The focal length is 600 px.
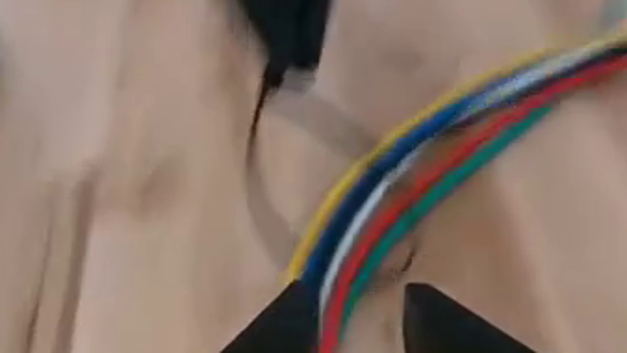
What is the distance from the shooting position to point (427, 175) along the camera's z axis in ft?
0.81

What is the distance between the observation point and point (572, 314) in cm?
20.2

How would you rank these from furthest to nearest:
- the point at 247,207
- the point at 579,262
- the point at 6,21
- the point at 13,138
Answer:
the point at 6,21, the point at 13,138, the point at 247,207, the point at 579,262

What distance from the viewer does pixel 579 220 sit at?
223 millimetres

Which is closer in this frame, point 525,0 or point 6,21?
point 525,0

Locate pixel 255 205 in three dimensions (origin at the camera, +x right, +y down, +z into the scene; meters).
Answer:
(-0.025, 0.013, 0.259)

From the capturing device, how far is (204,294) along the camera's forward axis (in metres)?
0.24

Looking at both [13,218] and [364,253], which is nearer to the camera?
[364,253]

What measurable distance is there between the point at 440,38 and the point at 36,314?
0.22 metres

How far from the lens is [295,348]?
0.08m

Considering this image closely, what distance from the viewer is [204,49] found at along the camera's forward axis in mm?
324

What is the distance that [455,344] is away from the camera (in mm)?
79

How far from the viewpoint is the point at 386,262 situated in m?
0.23

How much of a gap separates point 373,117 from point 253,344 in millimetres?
206

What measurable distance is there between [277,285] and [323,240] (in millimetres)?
25

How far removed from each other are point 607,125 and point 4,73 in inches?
12.22

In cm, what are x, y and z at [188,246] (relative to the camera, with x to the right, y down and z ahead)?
(-5.3, 2.9, 25.2)

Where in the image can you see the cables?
[457, 149]
